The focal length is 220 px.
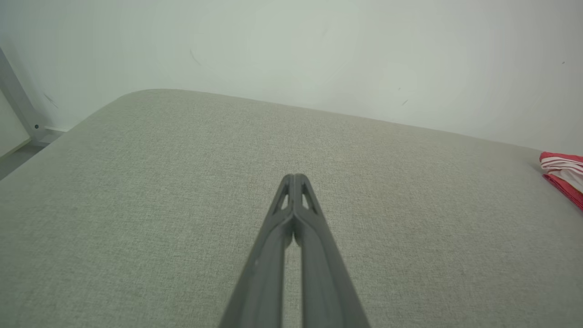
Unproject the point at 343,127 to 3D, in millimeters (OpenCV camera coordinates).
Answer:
(94, -53, 387)

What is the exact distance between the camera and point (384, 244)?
212mm

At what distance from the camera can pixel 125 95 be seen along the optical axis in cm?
40.9

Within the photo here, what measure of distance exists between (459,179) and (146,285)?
387mm

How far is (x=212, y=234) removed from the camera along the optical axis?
0.199 metres

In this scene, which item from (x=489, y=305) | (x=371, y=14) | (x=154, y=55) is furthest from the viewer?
(x=154, y=55)

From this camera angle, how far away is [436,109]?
0.609 meters

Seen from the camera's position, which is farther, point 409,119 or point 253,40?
point 409,119

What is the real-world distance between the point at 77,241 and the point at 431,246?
1.061 ft

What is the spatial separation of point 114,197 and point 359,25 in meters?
0.550

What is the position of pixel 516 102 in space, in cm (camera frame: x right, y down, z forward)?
(64.0, -15.6, 58.8)

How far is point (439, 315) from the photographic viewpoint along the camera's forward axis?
0.175 metres

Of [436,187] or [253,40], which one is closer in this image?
[436,187]

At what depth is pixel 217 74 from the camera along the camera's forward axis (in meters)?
0.565

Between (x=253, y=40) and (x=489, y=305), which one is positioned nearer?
(x=489, y=305)

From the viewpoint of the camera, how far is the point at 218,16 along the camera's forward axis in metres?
0.490

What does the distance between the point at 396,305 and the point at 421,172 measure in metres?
0.192

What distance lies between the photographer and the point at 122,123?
1.035 feet

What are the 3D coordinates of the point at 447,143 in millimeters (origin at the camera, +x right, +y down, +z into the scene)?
(298, -27, 408)

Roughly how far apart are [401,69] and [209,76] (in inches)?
19.20

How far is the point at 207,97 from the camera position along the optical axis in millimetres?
419

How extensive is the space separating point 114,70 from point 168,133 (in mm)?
438

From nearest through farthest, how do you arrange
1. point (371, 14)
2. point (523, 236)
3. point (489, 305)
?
point (489, 305) < point (523, 236) < point (371, 14)
